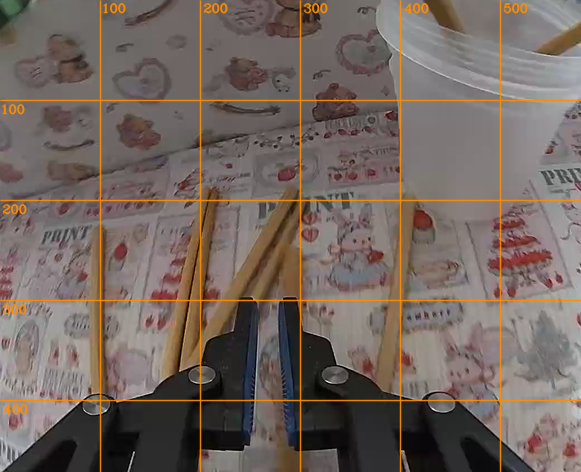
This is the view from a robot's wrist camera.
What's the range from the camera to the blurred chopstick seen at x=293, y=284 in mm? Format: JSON {"estimate_mm": 165}
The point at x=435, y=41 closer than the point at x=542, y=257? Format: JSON {"estimate": true}
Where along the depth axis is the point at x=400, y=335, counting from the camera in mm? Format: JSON {"estimate_mm": 143}
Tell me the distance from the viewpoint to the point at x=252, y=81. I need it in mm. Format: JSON {"estimate_mm": 185}
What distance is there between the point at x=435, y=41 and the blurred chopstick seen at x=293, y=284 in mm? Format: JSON {"estimate_mm": 122}
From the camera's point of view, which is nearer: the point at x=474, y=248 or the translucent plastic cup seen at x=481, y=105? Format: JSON {"estimate": "translucent plastic cup seen at x=481, y=105"}
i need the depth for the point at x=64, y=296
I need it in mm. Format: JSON {"estimate_mm": 186}
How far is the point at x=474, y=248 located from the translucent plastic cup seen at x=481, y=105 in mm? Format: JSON {"estimate_mm": 82}
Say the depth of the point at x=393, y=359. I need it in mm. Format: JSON {"estimate_mm": 137}
